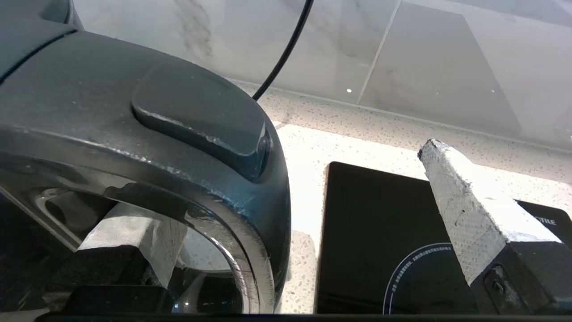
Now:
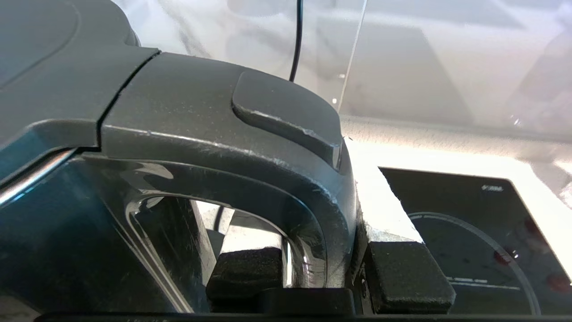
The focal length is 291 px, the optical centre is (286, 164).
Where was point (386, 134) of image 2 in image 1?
[415, 136]
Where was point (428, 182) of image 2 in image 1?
hidden
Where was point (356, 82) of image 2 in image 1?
[388, 64]
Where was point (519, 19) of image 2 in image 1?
out of view
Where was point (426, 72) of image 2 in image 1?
[484, 60]
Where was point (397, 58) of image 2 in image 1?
[449, 37]
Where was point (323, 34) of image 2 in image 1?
out of view
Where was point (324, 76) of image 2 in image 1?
[347, 51]
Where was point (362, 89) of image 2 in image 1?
[394, 75]
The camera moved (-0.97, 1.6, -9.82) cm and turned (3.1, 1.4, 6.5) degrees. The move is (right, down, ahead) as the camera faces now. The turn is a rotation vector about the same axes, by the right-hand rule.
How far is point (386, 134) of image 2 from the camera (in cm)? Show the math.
In image 1: (415, 136)
Lens distortion: small
With the camera's turn undone = (415, 136) rotated by (-3.1, -1.4, -6.5) degrees = (403, 138)
Parallax in x = 403 - 386 = 17 px
Pixels from centre = 403 - 286 = 117 px
Depth = (focal length * move right - pixels from centre * move ahead) / parallax = (291 * (-0.97) - 117 * (-9.82)) / 17 = (-282.27 - (-1148.94)) / 17 = 866.67 / 17 = 51.0 cm
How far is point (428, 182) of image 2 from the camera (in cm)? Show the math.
In image 1: hidden, so can't triangulate
Depth by eye ≈ 48.5 cm
